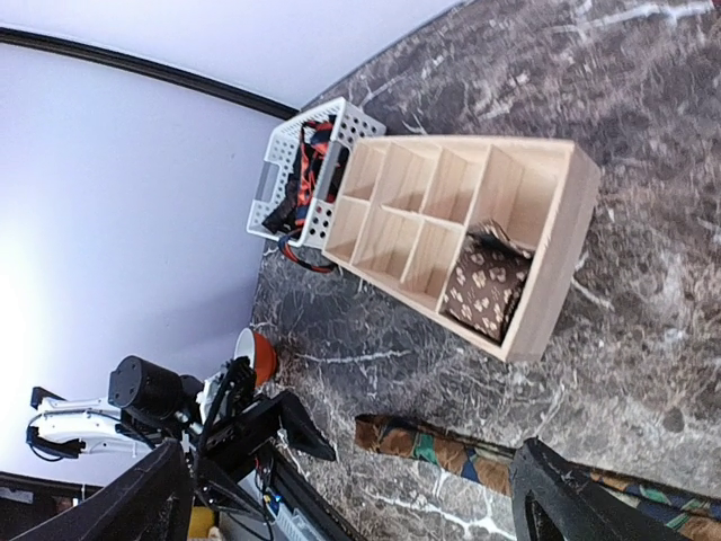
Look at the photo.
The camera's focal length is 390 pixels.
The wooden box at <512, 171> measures 16 cm across.
